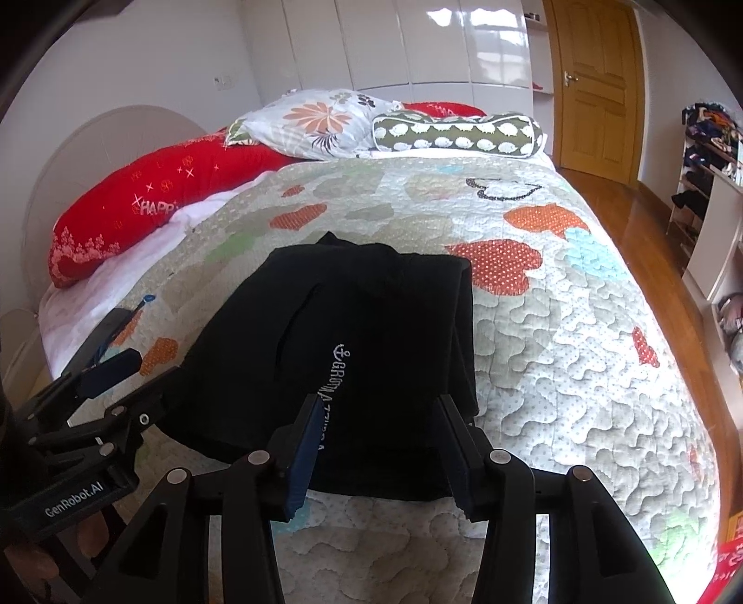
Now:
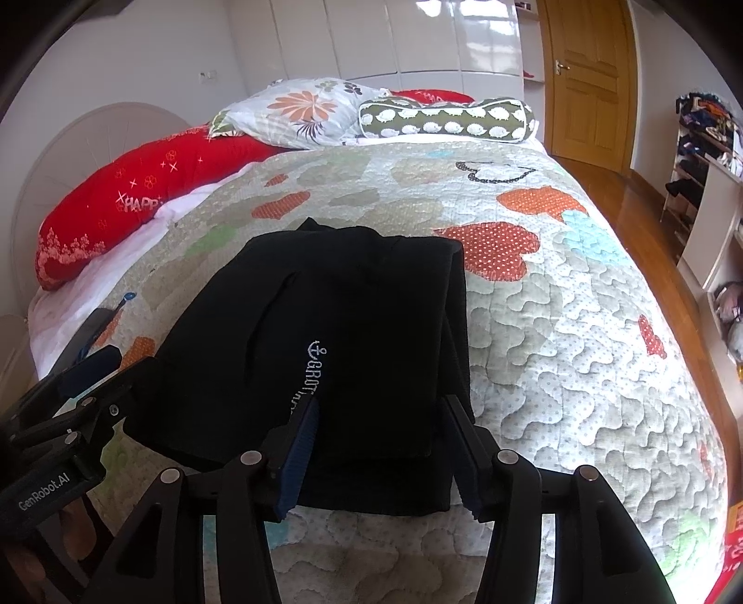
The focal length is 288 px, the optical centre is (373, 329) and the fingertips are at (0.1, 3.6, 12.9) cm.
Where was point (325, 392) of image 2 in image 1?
[345, 390]
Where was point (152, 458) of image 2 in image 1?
[176, 451]
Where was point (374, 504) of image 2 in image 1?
[390, 490]
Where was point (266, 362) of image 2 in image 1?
[297, 363]
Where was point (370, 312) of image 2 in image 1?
[390, 321]
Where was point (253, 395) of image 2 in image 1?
[285, 392]
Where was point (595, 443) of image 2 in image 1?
[586, 441]
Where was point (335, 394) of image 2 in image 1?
[359, 391]
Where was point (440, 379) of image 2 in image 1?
[450, 382]
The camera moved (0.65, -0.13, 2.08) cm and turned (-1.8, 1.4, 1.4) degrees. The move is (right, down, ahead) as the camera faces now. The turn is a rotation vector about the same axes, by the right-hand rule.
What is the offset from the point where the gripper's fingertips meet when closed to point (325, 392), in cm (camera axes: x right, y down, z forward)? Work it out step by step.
In image 1: (345, 390)
Lens distortion: too large to triangulate
Estimated depth ≈ 13.2 cm
Right of the camera = (x - centre x) · depth / focal length = (325 - 373) · 13.2 / 288 = -2.2 cm
Down from the camera = (y - centre y) · depth / focal length = (392 - 329) · 13.2 / 288 = 2.9 cm
From the fingertips = (right, down, depth) - fingertips = (-2.2, 2.9, 13.2) - (0.1, 3.6, 12.9) = (-2.3, -0.7, 0.3) cm
Would closing now pinch that exact spot? maybe
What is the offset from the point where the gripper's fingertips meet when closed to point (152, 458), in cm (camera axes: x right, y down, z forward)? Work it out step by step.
In image 1: (176, 451)
Lens distortion: too large to triangulate
Estimated depth ≈ 14.3 cm
Right of the camera ≈ -15.6 cm
Down from the camera ≈ 9.1 cm
From the fingertips = (right, down, depth) - fingertips = (-15.6, 9.1, 14.3) - (0.1, 3.6, 12.9) = (-15.7, 5.5, 1.4) cm
Would closing now pinch that exact spot? no
